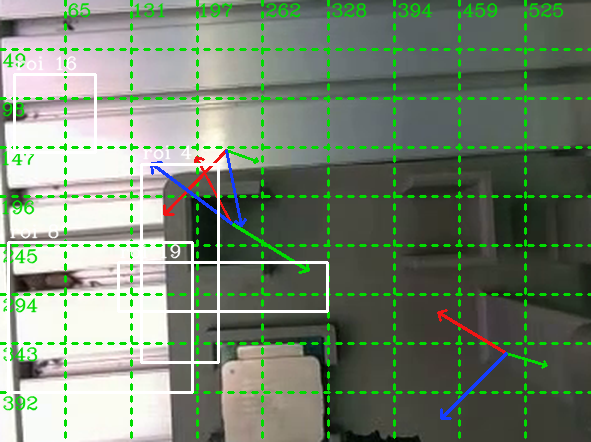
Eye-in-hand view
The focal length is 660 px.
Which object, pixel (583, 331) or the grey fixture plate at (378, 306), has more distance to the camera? grey fixture plate at (378, 306)
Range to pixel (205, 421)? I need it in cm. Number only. 29.9
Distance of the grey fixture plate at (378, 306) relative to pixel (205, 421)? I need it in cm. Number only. 9.3
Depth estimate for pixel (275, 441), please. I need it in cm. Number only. 28.5
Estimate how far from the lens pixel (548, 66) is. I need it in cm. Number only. 30.6
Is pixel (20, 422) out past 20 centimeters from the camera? Yes.
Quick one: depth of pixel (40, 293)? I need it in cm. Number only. 31.1
